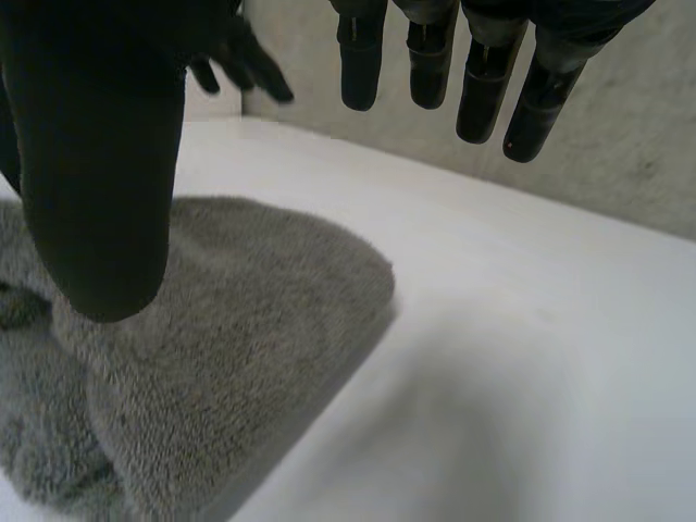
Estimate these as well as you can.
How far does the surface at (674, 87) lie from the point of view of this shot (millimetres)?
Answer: 511 millimetres
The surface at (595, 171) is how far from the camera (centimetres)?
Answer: 58.9 centimetres
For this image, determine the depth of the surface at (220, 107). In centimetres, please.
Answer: 91.2 centimetres
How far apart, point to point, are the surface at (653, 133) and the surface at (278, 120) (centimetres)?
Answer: 67.1 centimetres
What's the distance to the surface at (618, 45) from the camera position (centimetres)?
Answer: 53.1 centimetres
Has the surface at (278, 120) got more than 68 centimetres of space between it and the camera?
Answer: Yes
